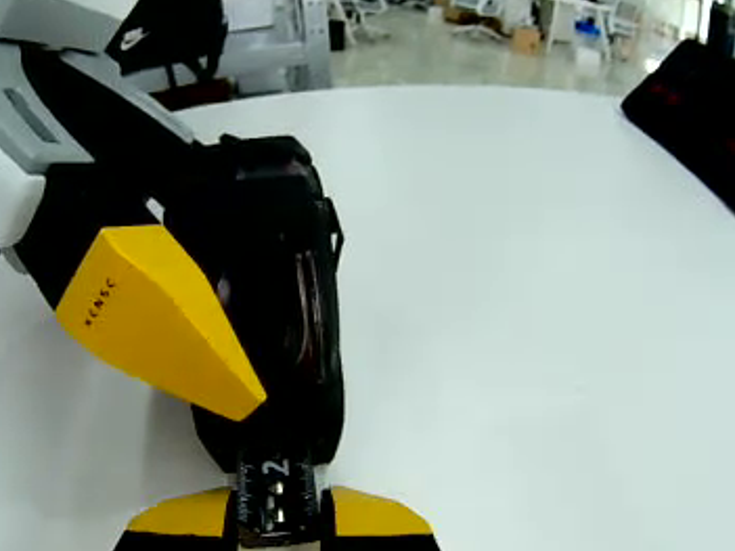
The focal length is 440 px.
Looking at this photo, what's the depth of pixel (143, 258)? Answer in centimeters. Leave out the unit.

8.2

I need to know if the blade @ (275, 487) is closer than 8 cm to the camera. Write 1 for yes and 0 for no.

0

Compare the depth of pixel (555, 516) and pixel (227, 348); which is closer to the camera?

pixel (227, 348)

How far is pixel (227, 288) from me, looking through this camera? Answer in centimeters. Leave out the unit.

11.0

